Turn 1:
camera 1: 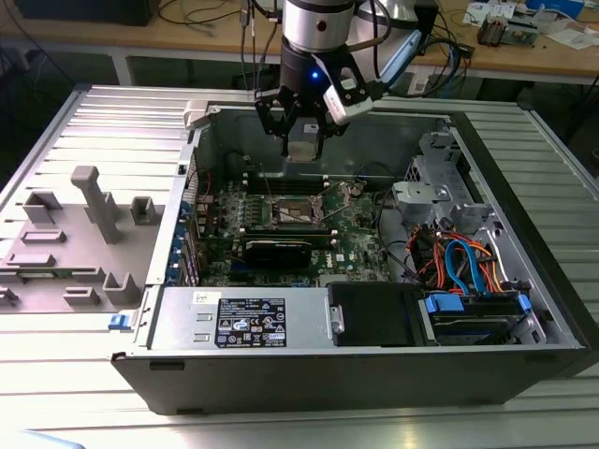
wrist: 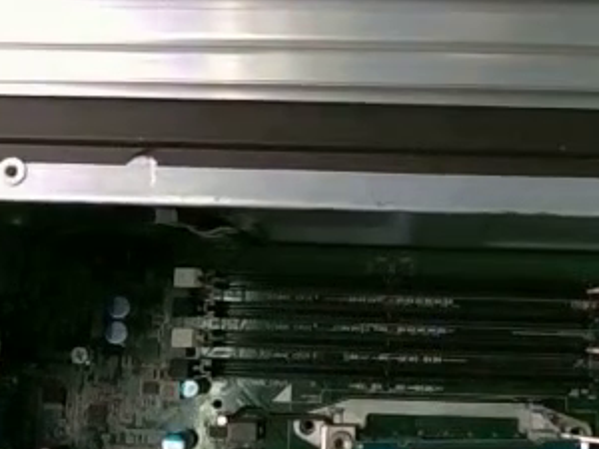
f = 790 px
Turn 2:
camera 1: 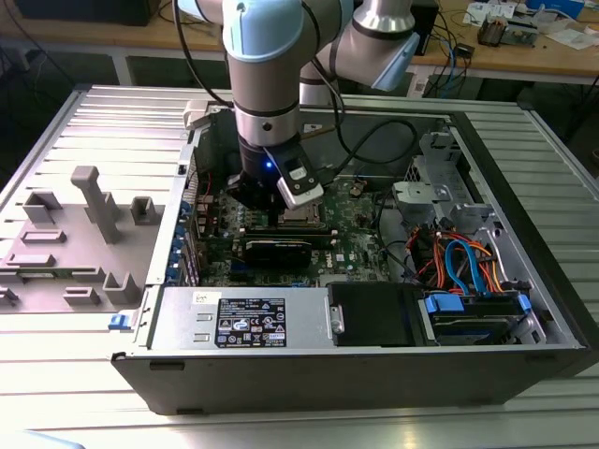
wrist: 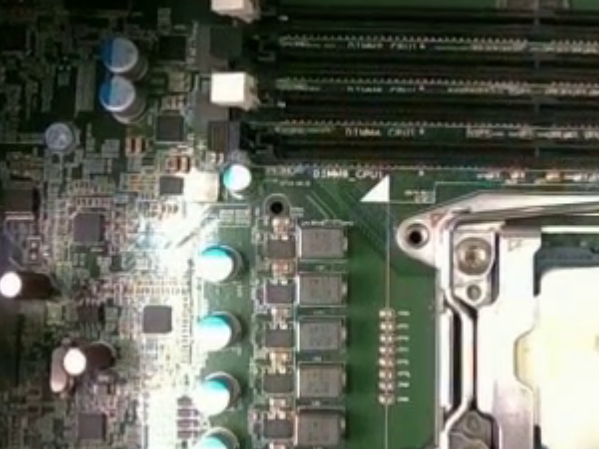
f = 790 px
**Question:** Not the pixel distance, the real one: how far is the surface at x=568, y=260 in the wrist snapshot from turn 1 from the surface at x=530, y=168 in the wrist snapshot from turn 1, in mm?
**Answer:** 150

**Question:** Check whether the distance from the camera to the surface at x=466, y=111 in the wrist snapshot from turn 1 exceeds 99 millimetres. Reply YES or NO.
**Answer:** YES

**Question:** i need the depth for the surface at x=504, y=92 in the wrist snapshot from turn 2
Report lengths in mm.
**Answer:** 180

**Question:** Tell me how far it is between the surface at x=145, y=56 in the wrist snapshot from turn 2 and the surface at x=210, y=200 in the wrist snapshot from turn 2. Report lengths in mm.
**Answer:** 36

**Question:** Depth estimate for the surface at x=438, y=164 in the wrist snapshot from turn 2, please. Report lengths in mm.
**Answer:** 181

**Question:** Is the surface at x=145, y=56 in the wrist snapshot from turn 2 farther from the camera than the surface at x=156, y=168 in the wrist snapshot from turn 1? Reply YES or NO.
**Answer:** YES

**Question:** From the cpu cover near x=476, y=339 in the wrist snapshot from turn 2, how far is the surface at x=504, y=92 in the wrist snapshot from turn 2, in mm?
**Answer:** 58

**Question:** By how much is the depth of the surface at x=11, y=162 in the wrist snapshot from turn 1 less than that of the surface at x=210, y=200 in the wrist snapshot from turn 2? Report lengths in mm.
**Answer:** 41

